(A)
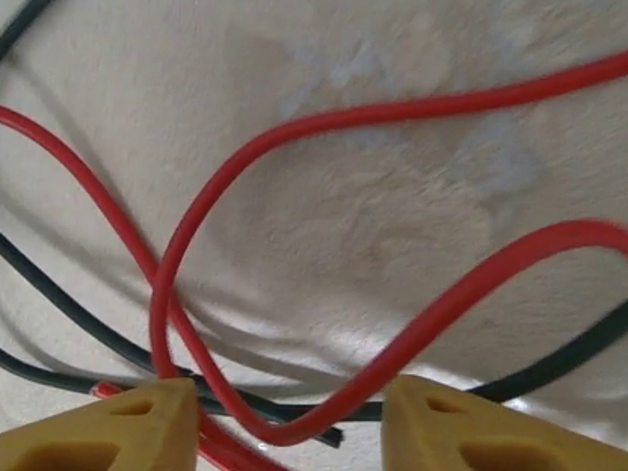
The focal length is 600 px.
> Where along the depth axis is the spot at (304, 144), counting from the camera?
I'd estimate 99 millimetres.
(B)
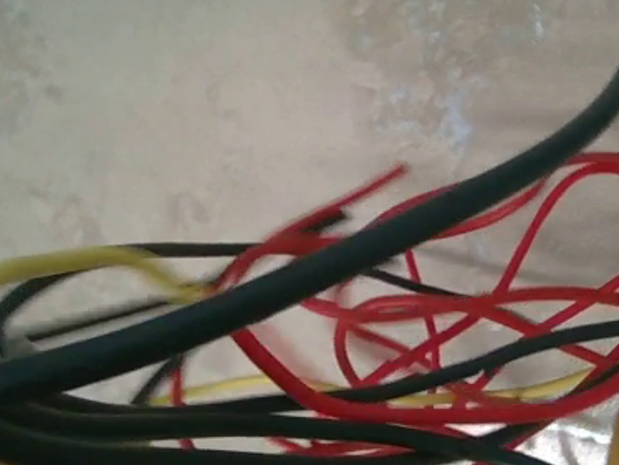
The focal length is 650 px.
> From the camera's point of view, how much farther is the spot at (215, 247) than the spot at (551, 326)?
It's 93 millimetres deeper.
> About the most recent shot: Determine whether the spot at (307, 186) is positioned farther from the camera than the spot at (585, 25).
yes
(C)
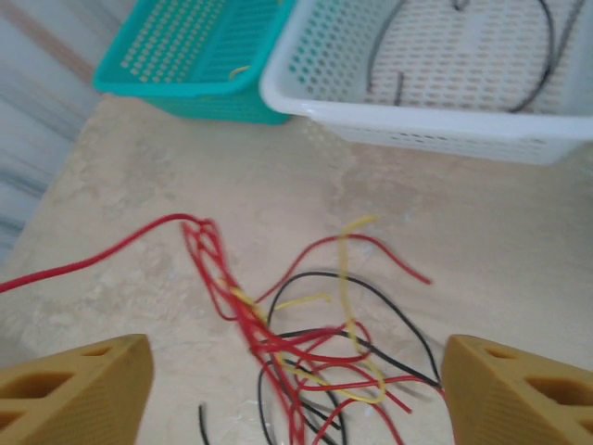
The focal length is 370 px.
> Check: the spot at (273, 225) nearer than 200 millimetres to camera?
no
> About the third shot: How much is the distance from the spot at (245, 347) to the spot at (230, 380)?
The distance is about 32 millimetres.
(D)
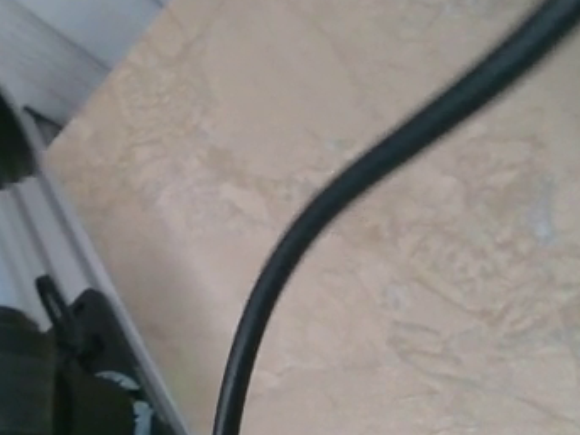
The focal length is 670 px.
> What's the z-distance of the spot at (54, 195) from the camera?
It's about 518 millimetres away.
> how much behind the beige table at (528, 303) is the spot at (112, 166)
It's 184 millimetres deeper.
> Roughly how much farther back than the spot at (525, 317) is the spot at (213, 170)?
Around 130 millimetres deeper.
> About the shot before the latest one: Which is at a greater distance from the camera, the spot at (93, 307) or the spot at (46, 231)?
The spot at (46, 231), it's more distant.
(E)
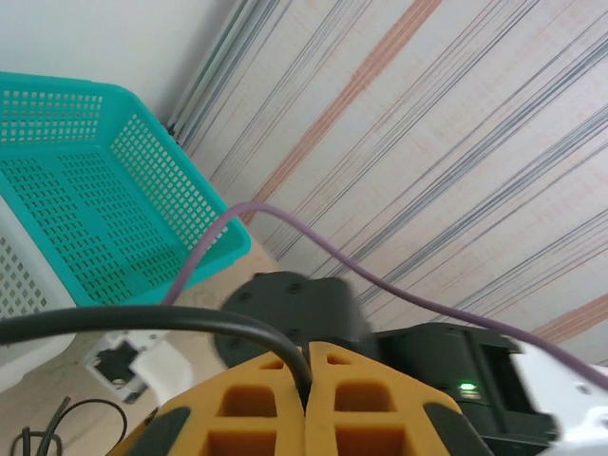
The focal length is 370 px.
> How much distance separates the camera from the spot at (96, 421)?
Around 381 millimetres.
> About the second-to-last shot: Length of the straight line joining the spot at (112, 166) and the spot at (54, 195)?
Close to 63 millimetres.
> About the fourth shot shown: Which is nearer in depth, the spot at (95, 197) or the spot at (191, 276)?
The spot at (191, 276) is closer to the camera.
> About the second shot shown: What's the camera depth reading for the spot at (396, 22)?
It's roughly 230 millimetres from the lens.
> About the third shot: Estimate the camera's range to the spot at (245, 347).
I'd estimate 338 millimetres.
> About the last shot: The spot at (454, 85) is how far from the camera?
About 576 millimetres from the camera.
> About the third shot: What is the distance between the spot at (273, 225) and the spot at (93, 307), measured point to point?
Estimated: 253 millimetres.
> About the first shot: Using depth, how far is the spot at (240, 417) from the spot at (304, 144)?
I get 54 millimetres.
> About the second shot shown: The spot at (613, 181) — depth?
The depth is 187 millimetres.
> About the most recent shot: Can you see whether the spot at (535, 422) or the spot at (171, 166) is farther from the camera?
the spot at (171, 166)
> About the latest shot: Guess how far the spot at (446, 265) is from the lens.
About 651 millimetres from the camera.
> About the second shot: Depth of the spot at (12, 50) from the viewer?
Estimated at 414 millimetres.
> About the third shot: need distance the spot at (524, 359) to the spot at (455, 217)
Close to 245 millimetres.
